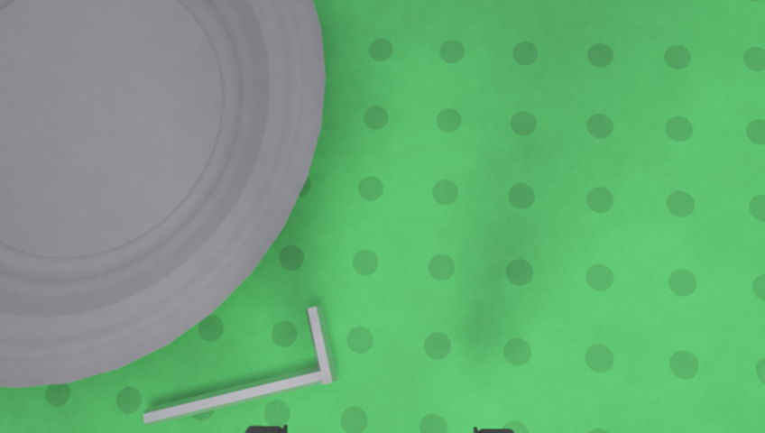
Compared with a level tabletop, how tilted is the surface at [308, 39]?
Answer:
24 degrees
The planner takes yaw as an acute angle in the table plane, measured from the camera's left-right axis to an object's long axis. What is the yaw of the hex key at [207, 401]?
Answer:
14 degrees
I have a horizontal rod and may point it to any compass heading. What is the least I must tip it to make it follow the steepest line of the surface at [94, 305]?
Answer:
25 degrees
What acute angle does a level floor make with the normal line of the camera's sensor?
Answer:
80 degrees
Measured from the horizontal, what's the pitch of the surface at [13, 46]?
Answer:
0 degrees
